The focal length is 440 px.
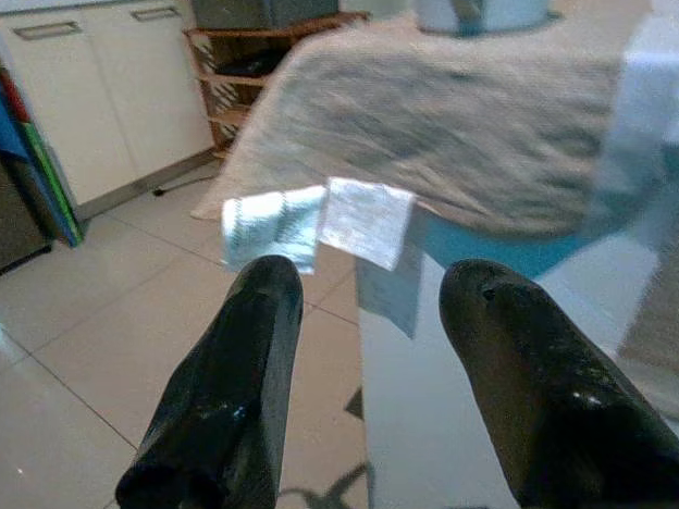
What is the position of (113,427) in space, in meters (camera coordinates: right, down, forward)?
(-0.466, 0.358, 0.911)

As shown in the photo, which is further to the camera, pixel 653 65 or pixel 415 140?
pixel 415 140

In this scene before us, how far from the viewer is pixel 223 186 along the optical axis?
32.8 cm

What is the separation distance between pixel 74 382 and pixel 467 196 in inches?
42.59

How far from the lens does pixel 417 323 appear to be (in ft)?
1.171

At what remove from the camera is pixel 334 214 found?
310 mm

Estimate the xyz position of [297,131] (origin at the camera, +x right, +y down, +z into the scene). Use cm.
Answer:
(-2.8, -8.3, 29.5)

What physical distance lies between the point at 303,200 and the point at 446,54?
5.44 inches

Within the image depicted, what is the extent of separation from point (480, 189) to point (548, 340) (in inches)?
7.17

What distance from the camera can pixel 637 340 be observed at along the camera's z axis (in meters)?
0.246

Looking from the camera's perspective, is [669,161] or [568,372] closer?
[568,372]

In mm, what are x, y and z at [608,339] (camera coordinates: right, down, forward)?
(158, 50, 259)

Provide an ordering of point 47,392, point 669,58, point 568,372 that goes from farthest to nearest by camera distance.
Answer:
point 47,392, point 669,58, point 568,372

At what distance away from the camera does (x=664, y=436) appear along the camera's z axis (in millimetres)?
57

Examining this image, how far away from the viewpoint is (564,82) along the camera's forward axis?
194mm

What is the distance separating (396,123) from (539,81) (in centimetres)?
8.1

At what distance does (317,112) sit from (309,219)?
3.01 inches

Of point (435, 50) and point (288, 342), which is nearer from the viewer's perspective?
point (288, 342)

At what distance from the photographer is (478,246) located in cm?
28.3

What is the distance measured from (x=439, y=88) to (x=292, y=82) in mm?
102

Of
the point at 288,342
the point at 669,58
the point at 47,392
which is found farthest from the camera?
the point at 47,392

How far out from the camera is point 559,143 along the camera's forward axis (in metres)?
0.205

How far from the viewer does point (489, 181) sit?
231mm
